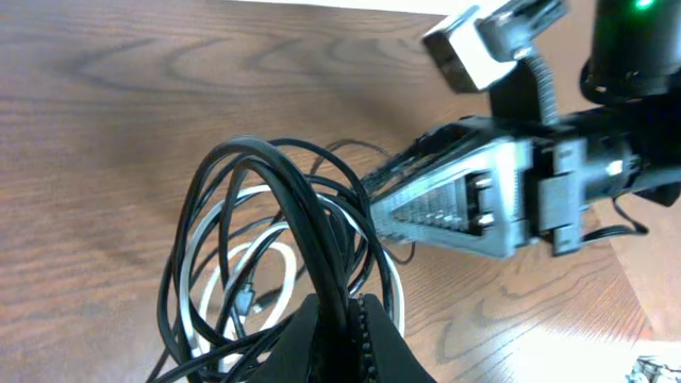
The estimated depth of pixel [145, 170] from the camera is 0.361 m.
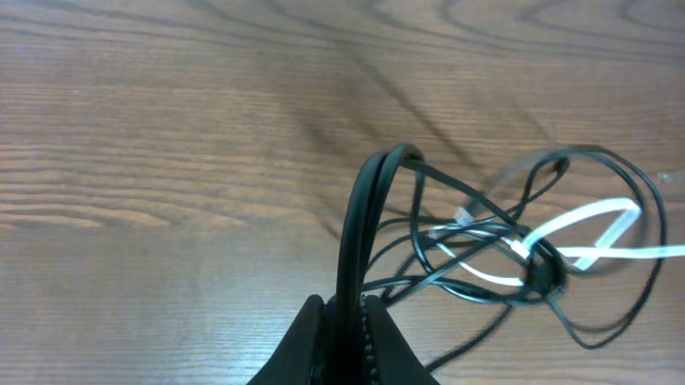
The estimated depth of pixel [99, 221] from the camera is 0.329 m.
